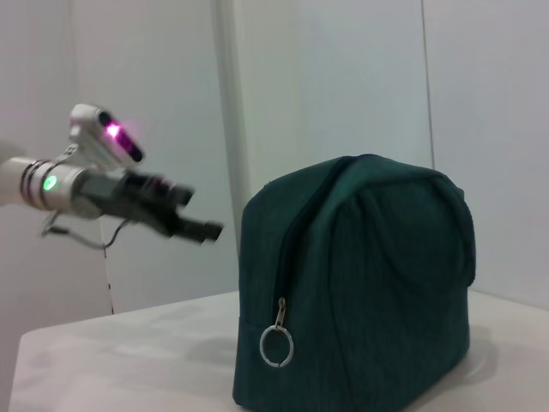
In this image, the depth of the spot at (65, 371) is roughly 0.6 metres.
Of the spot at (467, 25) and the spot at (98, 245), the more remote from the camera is the spot at (98, 245).
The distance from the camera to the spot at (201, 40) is 1.4 metres.
